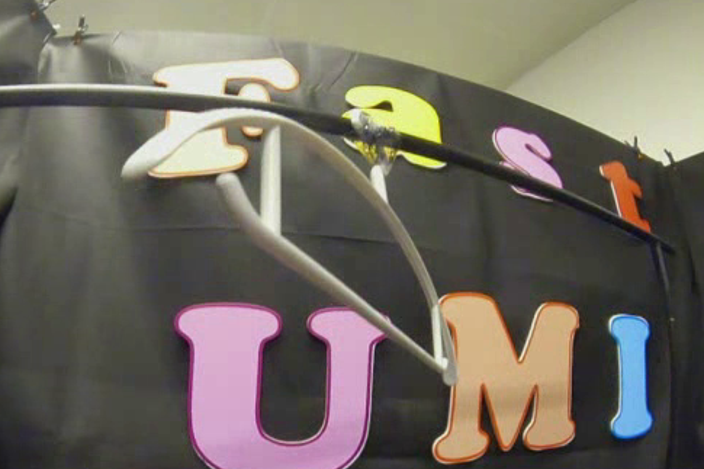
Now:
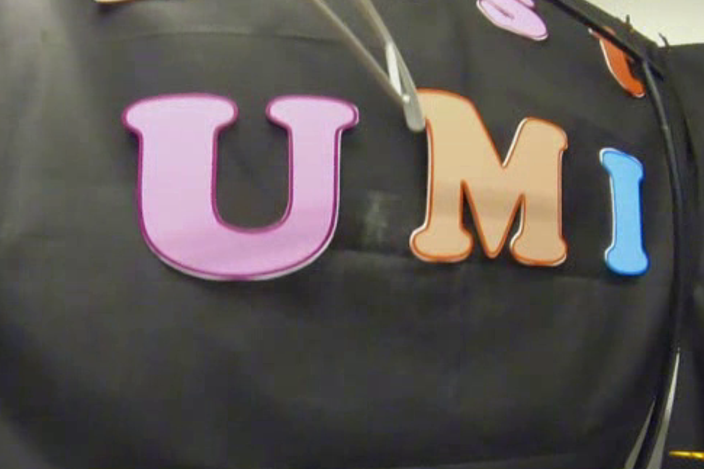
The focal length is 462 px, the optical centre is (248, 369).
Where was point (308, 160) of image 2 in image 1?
[344, 375]
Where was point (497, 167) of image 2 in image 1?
[513, 363]
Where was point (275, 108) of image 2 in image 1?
[315, 321]
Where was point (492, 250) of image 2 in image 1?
[507, 444]
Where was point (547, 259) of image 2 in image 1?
[557, 442]
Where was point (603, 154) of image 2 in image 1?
[612, 322]
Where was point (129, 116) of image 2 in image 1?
[181, 323]
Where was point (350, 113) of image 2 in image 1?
[383, 327]
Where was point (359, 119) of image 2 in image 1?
[390, 332]
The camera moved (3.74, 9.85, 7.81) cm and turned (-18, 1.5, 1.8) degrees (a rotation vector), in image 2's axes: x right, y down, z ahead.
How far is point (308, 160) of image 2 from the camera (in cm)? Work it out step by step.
In image 1: (344, 375)
Lens distortion: too large to triangulate
Depth by eye ≈ 50.7 cm
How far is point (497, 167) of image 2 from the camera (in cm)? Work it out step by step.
In image 1: (513, 363)
Lens distortion: too large to triangulate
Depth by eye ≈ 52.2 cm
